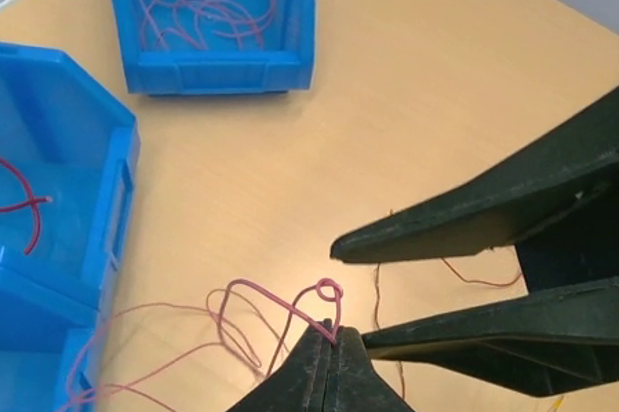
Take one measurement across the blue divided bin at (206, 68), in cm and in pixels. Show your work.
Physical size ≈ 14.9 cm
Edges: (116, 15), (315, 15)
Apparent size = 315 - 116 = 199 px
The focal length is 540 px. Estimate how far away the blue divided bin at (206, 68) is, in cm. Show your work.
Depth = focal length × physical size / apparent size = 540 × 14.9 / 199 = 40.4 cm
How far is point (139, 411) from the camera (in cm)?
36.1
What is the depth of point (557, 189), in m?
0.150
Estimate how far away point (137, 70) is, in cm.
41.6
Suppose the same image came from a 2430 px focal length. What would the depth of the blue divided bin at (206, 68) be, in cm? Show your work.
Depth = focal length × physical size / apparent size = 2430 × 14.9 / 199 = 181.9 cm
